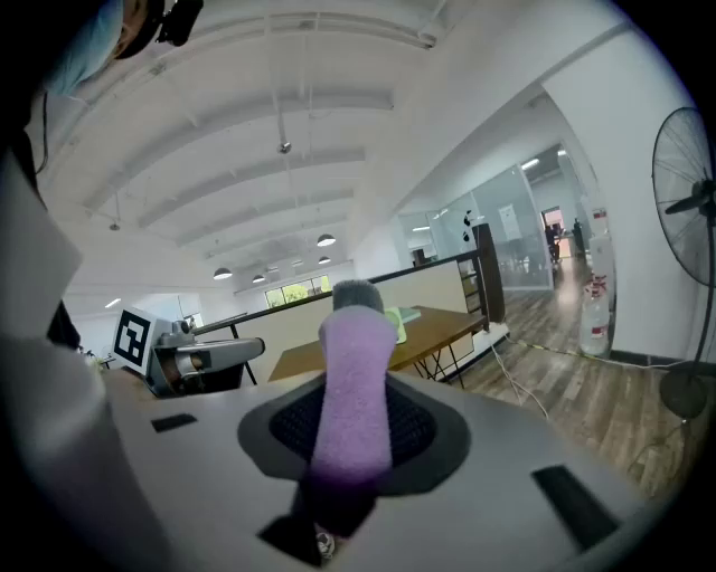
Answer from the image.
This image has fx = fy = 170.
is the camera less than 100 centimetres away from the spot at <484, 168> No.
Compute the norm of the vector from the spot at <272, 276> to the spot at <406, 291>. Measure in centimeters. 585 centimetres.
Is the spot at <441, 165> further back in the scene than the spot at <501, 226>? No.
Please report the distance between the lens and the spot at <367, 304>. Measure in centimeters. 12 centimetres.
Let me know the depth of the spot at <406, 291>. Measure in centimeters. 121 centimetres.
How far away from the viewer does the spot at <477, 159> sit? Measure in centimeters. 242 centimetres.
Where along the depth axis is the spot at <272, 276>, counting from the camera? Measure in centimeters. 580 centimetres.
